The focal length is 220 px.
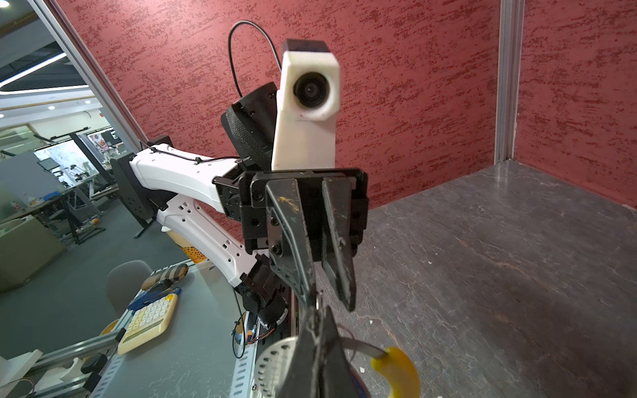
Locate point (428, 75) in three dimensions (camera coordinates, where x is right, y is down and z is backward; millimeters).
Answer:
(316, -304, -618)

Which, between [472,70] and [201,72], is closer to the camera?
[201,72]

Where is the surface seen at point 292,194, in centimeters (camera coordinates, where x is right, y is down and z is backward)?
(-1.5, 0.1, -14.4)

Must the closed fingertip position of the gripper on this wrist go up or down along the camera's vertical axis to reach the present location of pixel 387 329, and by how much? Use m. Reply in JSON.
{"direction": "down", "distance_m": 0.186}

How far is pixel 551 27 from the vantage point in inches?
19.56

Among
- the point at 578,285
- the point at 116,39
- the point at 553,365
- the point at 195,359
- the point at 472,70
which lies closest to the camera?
the point at 553,365

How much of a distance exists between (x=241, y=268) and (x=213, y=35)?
51.6 cm

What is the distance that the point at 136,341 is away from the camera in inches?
22.49

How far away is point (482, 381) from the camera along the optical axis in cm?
31.6

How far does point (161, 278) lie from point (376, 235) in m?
0.70

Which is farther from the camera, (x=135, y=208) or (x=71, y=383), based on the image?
(x=71, y=383)

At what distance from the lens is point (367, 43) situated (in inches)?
22.52

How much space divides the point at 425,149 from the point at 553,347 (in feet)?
1.69

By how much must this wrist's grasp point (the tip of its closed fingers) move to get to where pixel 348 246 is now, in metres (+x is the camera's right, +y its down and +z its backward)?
(0.019, -0.024, -0.023)

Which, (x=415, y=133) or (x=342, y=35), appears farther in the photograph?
(x=415, y=133)

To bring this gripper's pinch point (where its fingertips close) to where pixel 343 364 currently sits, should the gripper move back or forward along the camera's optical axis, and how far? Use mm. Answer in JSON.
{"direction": "back", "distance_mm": 30}

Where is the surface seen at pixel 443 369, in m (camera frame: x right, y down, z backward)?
(0.198, 0.253, -0.342)

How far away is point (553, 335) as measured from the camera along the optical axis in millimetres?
330

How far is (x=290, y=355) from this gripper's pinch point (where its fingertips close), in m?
0.21

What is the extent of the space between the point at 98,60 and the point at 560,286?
106.0 centimetres

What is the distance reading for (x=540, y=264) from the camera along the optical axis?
41.5 cm

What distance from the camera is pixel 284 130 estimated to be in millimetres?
179

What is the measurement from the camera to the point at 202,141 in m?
0.65

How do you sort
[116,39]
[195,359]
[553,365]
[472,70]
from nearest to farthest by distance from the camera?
[553,365] < [195,359] < [116,39] < [472,70]

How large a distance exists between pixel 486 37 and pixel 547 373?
69.2cm

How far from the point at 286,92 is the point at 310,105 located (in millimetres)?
17

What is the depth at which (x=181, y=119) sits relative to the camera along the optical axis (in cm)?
61.7
